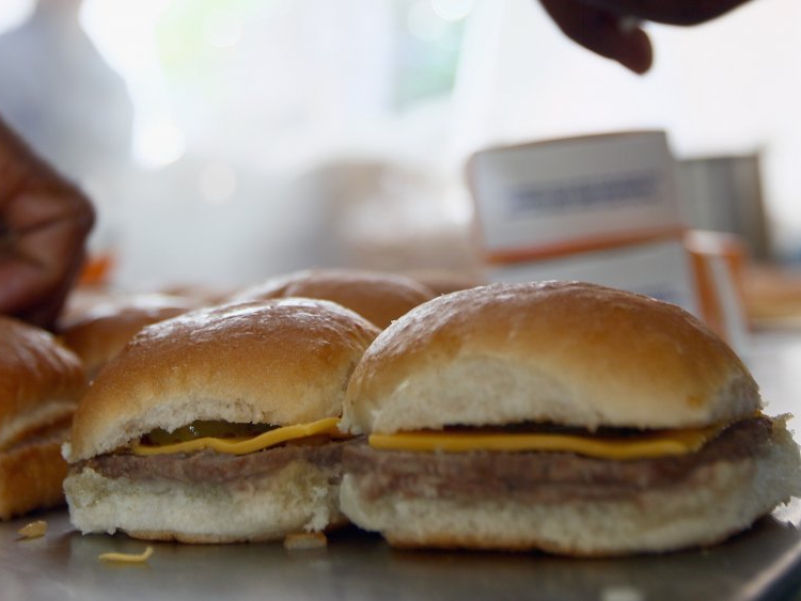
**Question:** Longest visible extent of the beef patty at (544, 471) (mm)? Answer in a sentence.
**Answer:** End to end, the beef patty at (544, 471) spans about 70 mm.

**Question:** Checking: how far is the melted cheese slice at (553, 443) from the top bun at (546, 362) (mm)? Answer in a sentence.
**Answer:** The estimated distance from the top bun at (546, 362) to the melted cheese slice at (553, 443) is 13 mm.

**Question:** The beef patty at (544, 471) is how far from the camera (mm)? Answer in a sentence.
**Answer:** Seen from the camera, the beef patty at (544, 471) lies at a depth of 237 mm.

